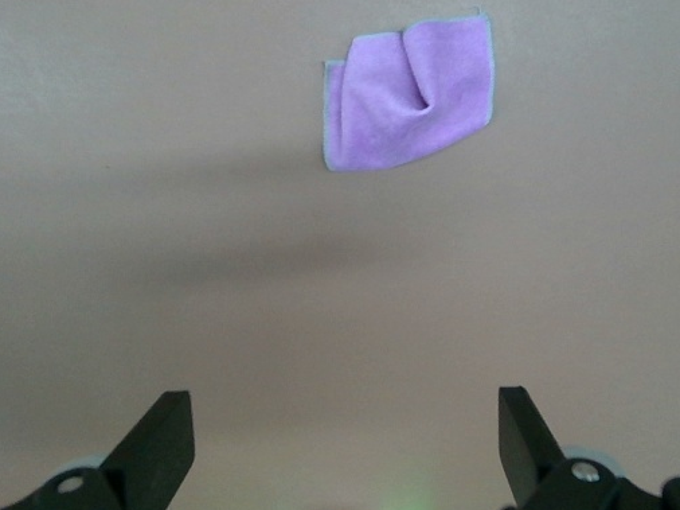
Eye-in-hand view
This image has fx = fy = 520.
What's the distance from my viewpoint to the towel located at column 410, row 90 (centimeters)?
Depth: 52.2 centimeters.
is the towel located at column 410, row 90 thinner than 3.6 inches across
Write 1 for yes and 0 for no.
0
